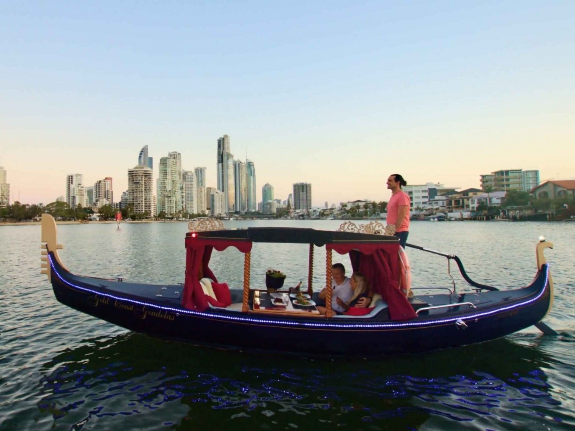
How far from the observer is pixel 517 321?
821 centimetres

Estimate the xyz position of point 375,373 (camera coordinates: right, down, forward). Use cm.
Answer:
(174, 313, 735)

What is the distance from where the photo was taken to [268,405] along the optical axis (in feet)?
20.0

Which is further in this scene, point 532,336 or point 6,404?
point 532,336

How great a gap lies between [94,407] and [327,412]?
3.83 m

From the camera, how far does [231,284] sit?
18.7 m

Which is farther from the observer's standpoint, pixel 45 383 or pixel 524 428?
pixel 45 383

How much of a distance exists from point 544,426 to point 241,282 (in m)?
14.5

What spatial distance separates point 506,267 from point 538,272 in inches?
642

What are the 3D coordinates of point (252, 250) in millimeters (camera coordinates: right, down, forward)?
(-3544, 3600, 37157)

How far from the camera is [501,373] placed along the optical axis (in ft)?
24.5

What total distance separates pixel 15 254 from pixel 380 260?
32919 millimetres

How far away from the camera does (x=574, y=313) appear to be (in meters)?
12.2

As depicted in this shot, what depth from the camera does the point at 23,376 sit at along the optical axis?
23.4ft

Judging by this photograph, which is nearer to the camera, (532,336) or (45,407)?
(45,407)

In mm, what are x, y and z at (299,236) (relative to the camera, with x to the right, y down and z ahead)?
(239, 422, 7420)

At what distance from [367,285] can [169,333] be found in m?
4.40

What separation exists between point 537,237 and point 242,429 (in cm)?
5155

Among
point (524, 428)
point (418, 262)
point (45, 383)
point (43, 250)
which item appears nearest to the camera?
point (524, 428)

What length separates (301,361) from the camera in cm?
778

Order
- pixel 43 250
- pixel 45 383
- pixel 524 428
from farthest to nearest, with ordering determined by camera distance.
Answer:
pixel 43 250
pixel 45 383
pixel 524 428

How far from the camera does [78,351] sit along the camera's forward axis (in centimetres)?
850

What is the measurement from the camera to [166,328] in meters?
7.78
